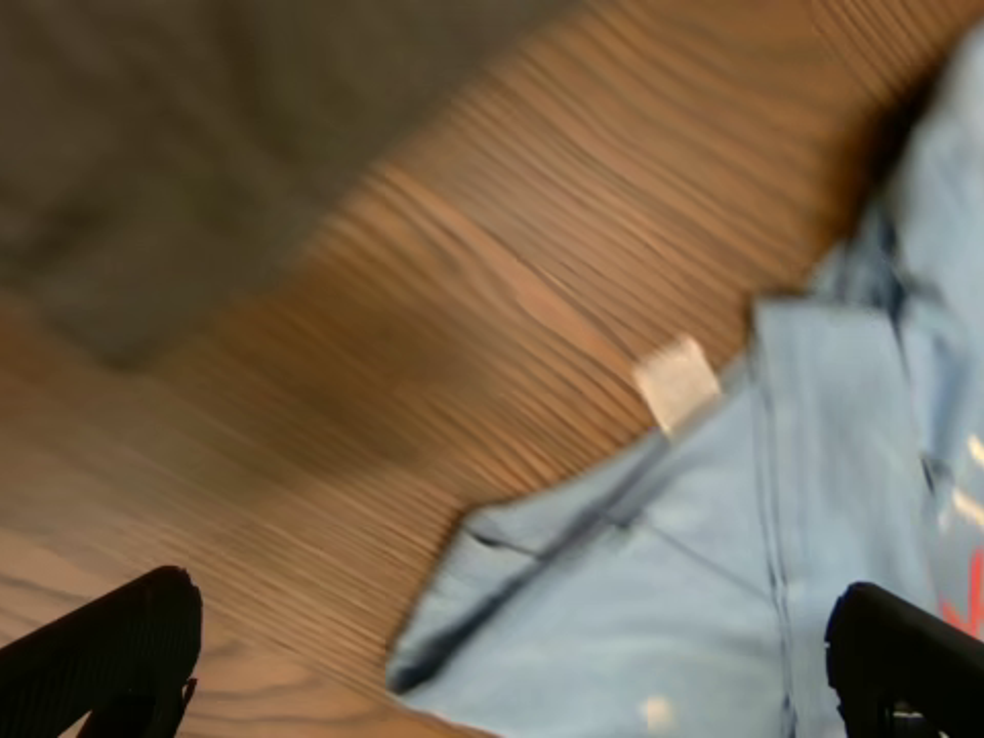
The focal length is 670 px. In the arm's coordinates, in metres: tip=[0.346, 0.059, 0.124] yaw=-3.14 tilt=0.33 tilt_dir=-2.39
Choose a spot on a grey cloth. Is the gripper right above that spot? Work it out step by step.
Grey cloth: pixel (117, 144)
Going straight down, the gripper lands at: (419, 382)
Gap right in the image ≈ -0.060 m
Gap up in the image ≈ 0.066 m
Image right, in the arm's axes = (cos(yaw), sin(yaw)) = (cos(-3.14), sin(-3.14)) = (-1.000, -0.002)
Image up, in the arm's axes = (-sin(yaw), cos(yaw)) = (0.002, -1.000)
Move = gap right × image right + gap up × image up = -0.060 × (-1.000, -0.002) + 0.066 × (0.002, -1.000) = (0.060, -0.066) m
Goal = tip + move = (0.346, 0.059) + (0.060, -0.066) = (0.406, -0.007) m
Distance to move = √(0.060² + (-0.066)²) = 0.089 m
Lined up (within 0.02 m)? 0.089 ≥ 0.02, so no
